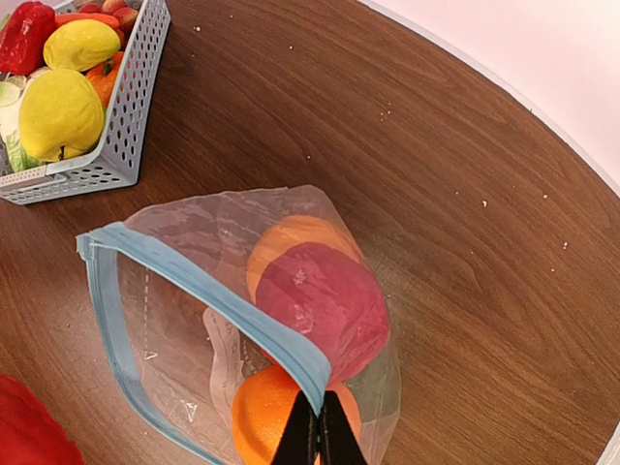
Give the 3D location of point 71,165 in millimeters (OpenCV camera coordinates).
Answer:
(-202, -54, 217)

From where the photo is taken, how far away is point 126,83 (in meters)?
0.263

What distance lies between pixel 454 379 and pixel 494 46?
387 mm

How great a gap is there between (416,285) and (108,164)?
29.4cm

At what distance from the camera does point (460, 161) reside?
0.312m

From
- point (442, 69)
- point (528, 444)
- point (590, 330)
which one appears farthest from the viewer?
point (442, 69)

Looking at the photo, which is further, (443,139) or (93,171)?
(443,139)

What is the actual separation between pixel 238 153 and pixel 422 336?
0.244m

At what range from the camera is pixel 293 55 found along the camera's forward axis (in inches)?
13.72

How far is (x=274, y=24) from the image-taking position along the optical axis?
364 mm

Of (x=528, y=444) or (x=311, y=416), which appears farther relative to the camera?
(x=528, y=444)

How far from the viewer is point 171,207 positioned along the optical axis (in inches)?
11.47

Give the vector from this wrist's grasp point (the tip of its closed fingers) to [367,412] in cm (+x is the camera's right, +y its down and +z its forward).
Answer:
(4.3, 9.7, 15.2)

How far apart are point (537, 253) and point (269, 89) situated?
33.4 centimetres

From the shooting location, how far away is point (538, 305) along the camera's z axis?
27.3 cm

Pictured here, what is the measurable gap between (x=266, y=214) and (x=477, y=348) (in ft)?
0.745

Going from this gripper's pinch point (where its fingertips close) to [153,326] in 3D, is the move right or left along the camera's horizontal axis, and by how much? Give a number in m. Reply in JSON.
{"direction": "left", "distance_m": 0.148}

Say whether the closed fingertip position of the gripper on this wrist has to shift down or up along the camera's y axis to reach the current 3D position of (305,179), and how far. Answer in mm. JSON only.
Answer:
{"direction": "up", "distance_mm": 102}

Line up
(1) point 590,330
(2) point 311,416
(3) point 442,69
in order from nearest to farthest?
1. (2) point 311,416
2. (1) point 590,330
3. (3) point 442,69

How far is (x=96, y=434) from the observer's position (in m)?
0.236

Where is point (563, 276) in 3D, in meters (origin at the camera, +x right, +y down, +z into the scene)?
(0.266, 0.049, 0.280)

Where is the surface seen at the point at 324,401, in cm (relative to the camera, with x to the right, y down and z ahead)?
(0.3, 4.8, 8.3)

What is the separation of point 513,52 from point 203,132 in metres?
0.382

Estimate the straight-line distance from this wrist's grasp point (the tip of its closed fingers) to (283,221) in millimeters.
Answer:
188

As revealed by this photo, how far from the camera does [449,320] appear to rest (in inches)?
10.68

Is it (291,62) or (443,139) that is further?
(291,62)

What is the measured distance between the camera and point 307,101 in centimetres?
33.0
